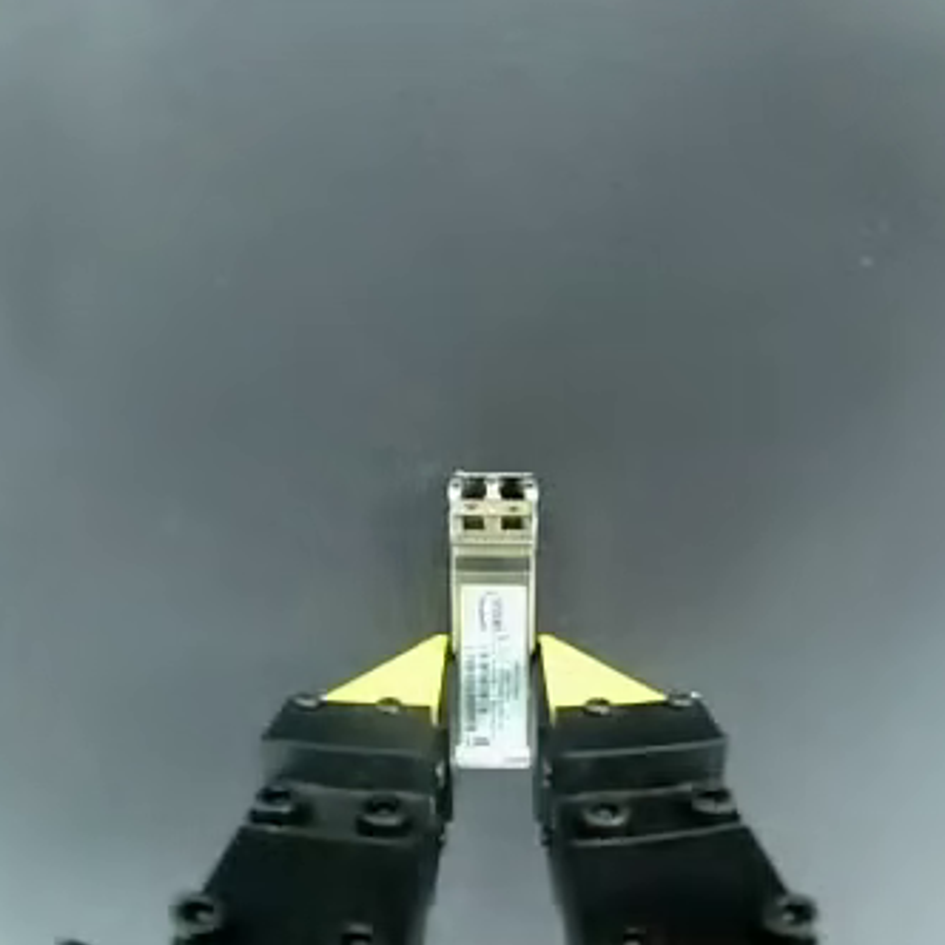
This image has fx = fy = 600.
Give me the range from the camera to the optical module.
0.098 meters
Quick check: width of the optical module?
0.015 meters
